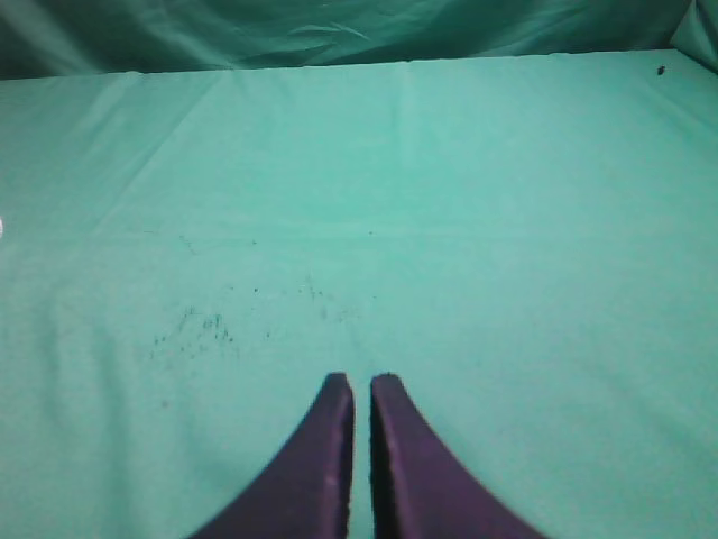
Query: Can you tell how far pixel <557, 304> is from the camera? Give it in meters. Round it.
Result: 0.32
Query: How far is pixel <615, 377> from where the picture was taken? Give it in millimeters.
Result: 275
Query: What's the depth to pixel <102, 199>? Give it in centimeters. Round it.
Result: 46
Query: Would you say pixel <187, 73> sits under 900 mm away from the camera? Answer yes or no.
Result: yes
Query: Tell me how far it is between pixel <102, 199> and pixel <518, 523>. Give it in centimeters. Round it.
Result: 46
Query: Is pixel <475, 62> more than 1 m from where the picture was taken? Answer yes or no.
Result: no
